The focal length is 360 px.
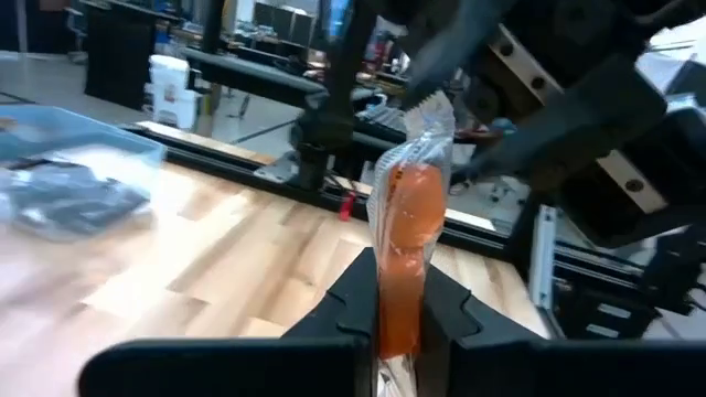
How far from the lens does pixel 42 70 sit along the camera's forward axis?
391.1 centimetres

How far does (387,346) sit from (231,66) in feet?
3.228

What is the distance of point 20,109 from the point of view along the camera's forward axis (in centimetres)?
43.9

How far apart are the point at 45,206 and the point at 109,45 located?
4053 mm

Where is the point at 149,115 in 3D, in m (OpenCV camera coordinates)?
(-2.094, -0.876, 3.590)

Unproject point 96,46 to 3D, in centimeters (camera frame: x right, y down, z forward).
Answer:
(-254.8, -152.0, 346.7)

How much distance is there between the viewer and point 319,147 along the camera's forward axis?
0.554m

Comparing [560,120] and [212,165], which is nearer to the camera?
[560,120]

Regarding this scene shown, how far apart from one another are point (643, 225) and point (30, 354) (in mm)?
367

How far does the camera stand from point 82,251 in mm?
343

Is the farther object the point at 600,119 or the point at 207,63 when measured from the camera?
the point at 207,63

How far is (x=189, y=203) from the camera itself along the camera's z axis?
0.485 meters

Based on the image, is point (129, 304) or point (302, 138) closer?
point (129, 304)

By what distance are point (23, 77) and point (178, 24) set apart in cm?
158.7

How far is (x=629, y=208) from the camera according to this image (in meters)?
0.155

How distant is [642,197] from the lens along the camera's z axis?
0.148 metres

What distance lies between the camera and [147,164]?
0.412 metres

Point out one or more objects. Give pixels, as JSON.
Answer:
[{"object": "clear wrapper", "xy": [407, 210]}]
